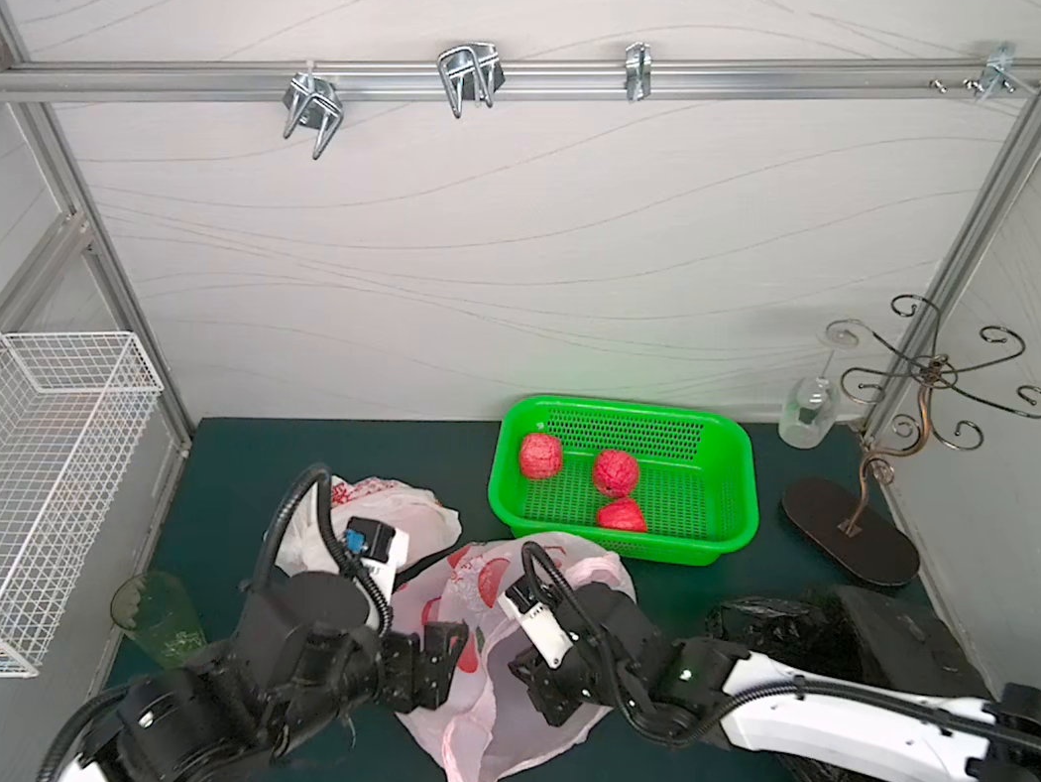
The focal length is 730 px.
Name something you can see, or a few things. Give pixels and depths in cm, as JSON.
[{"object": "clear glass bottle", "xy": [809, 414], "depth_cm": 97.8}, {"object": "metal hook stand", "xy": [937, 377], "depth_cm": 85.8}, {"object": "white wire basket", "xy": [27, 442], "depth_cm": 77.9}]
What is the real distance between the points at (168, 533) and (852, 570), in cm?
101.9
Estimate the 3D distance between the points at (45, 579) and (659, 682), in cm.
53.2
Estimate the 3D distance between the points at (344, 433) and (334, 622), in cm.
79.9
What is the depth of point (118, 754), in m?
0.43
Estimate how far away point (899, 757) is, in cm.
47.5
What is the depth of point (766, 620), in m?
0.90
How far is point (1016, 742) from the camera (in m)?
0.44
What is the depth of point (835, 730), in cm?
51.0
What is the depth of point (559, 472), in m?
1.15
